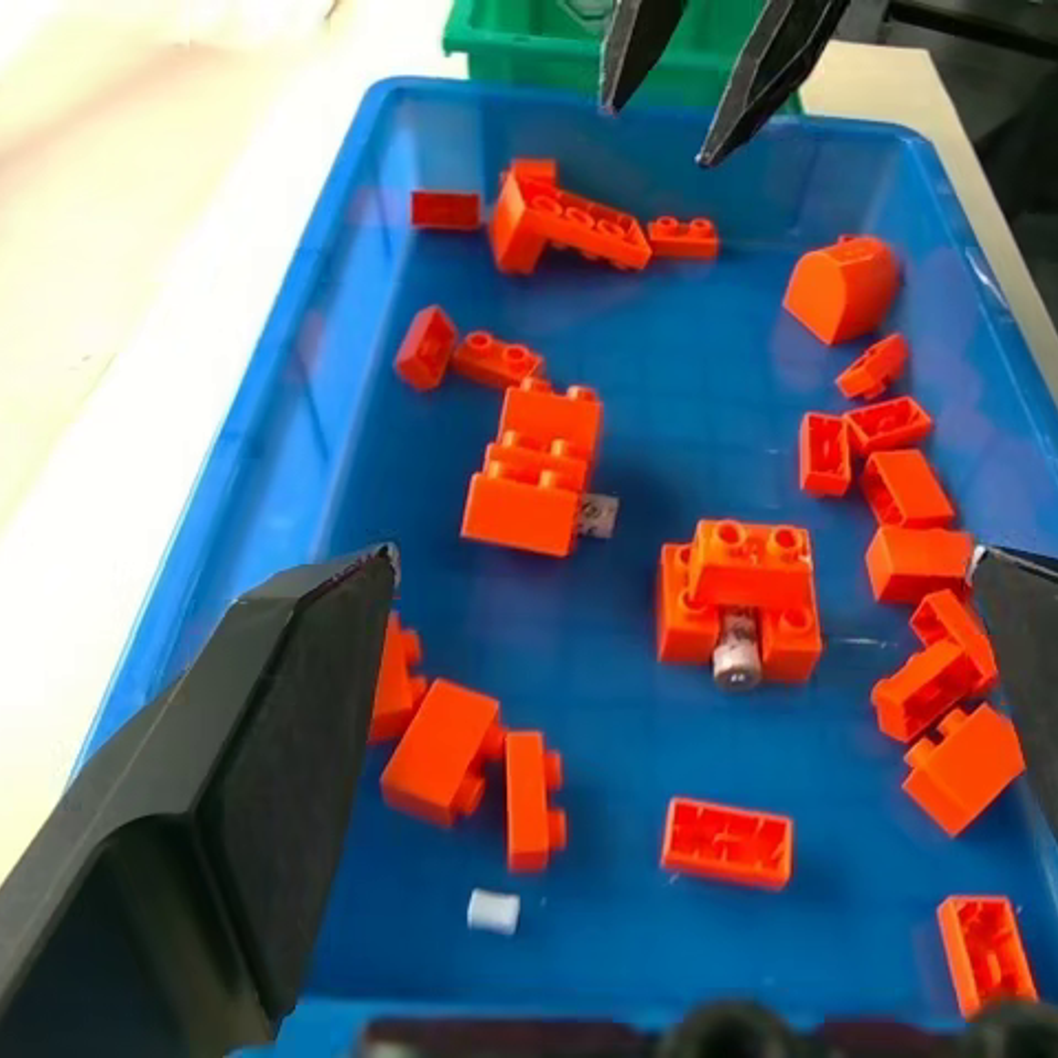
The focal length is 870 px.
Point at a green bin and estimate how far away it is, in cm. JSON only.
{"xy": [516, 42], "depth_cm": 34.2}
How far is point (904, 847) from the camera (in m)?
0.215
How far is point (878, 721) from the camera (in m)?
0.238
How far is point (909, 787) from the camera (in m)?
0.221
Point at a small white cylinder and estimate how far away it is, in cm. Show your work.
Pixel: (737, 671)
Edges: (737, 609), (737, 691)
Size in the image = 691 - 609 = 82 px
Real size ≈ 2.2 cm
Distance from the camera = focal length * real size / size in the image = 870 * 2.2 / 82 = 23.3 cm
